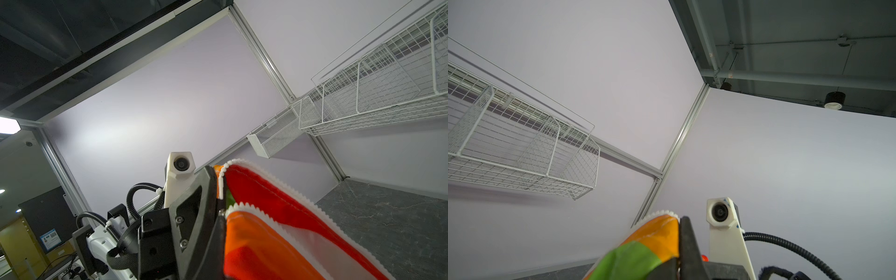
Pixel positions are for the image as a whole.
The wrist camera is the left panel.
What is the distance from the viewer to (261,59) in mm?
783

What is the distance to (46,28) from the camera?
5.704ft

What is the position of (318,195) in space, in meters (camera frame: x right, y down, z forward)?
(0.433, 0.264, 0.736)

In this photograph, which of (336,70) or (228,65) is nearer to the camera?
(336,70)

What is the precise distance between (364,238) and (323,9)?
0.599 m

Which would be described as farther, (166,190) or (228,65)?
(228,65)

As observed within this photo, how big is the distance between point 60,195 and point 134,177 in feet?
1.252

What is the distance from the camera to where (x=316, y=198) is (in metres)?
0.734

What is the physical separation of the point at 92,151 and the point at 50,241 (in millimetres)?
394

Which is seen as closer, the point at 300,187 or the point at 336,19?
the point at 336,19

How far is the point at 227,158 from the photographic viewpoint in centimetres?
72.8

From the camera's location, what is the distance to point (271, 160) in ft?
2.444

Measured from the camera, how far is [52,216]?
2.299ft

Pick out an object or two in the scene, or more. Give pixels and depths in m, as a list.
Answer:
- white zipper [286,188]: 0.102 m

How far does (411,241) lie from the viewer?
359 millimetres

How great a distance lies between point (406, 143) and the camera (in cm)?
43.9

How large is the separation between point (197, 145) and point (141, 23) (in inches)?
74.27

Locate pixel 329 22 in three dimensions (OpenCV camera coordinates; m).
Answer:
(0.291, -0.295, 0.441)
